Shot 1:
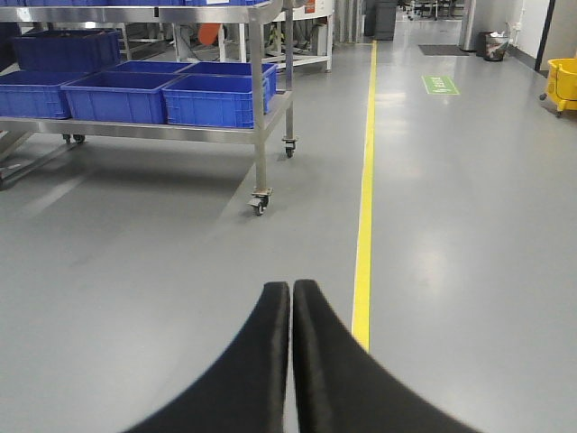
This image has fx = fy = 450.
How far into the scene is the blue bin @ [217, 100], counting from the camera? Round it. Depth: 1.7 meters.
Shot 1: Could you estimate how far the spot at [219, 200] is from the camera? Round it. Roughly 2.0 meters.
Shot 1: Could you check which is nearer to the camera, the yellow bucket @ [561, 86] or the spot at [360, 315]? That would be the spot at [360, 315].
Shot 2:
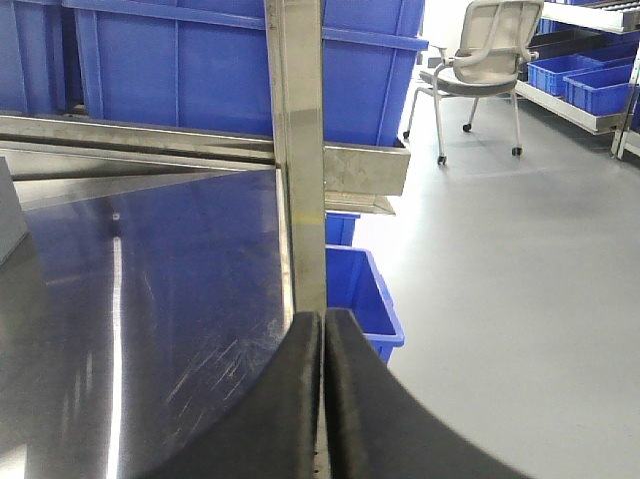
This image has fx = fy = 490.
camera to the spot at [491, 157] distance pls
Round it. It's about 2.9 meters away.
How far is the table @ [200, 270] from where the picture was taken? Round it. Close to 0.4 meters.
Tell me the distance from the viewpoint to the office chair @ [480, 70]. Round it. The office chair @ [480, 70] sits about 2.7 meters away.
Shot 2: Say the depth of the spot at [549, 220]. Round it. Roughly 2.2 meters.
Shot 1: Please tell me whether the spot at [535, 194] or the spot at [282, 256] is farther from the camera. The spot at [535, 194] is further.
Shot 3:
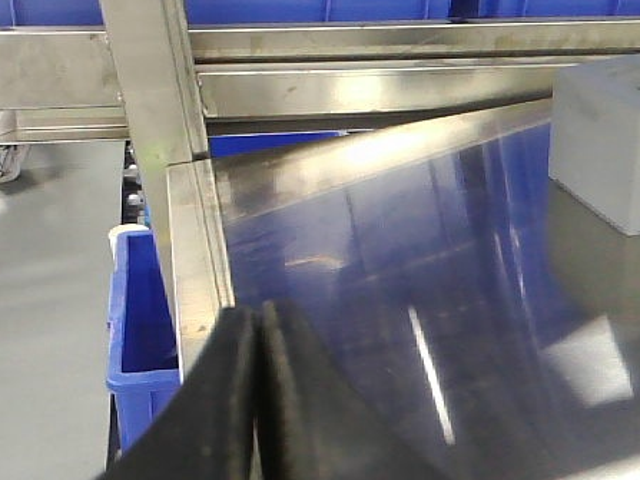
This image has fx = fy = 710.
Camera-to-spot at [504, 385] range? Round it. Approximately 0.3 meters.
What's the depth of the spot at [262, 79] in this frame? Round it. About 0.6 meters.
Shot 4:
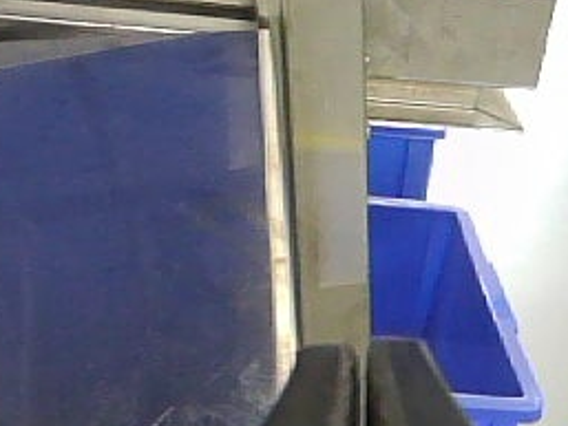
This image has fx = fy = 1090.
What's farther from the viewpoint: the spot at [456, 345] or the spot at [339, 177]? My answer is the spot at [456, 345].
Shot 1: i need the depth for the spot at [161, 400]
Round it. It's roughly 1.1 meters from the lens.
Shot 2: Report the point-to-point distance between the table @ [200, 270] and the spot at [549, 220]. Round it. I'd say 2.1 meters.
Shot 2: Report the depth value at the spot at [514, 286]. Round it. Approximately 1.8 meters.
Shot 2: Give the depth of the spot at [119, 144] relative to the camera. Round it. It's roughly 0.7 meters from the lens.
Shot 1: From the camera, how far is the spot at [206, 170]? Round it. Around 2.3 meters.
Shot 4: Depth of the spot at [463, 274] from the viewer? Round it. 1.2 meters from the camera.
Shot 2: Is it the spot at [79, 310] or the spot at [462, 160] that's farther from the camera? The spot at [462, 160] is the more distant one.
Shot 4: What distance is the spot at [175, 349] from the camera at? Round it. About 0.4 meters.
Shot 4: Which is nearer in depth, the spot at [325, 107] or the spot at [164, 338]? The closer one is the spot at [164, 338].
